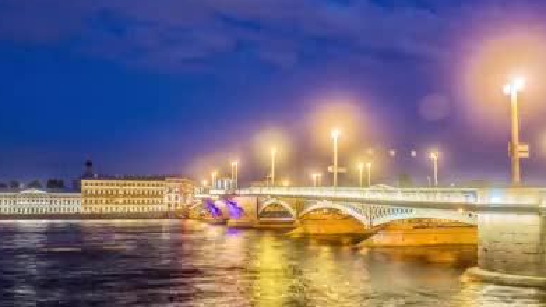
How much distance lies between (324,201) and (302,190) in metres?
9.23

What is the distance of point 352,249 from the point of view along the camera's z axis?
60.0 metres

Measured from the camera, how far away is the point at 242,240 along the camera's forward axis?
77138 millimetres

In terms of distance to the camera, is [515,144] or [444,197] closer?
[515,144]

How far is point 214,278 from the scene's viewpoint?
40.2 meters

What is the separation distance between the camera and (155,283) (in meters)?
37.8

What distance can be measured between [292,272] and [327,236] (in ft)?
121

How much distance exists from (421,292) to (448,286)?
1925mm

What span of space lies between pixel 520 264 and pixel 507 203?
2846mm

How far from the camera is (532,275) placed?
29222 mm

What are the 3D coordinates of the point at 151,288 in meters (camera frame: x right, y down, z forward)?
(-6.49, 7.22, 35.94)

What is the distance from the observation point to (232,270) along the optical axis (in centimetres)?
4488

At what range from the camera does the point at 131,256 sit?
5811 centimetres

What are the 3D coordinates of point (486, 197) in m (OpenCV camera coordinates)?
(10.41, 2.15, 31.85)

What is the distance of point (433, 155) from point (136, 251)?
29317 millimetres

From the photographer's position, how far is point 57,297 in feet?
108

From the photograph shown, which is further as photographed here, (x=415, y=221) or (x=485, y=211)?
(x=415, y=221)

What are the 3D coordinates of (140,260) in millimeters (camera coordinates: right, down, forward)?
(-10626, 8586, 53929)

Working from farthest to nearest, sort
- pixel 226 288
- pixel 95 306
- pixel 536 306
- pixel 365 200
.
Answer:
pixel 365 200 → pixel 226 288 → pixel 95 306 → pixel 536 306

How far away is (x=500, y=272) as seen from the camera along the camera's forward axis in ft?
102

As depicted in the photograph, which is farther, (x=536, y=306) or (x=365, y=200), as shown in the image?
(x=365, y=200)

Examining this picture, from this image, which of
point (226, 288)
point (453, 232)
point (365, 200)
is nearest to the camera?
point (226, 288)

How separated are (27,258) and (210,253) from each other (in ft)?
49.7
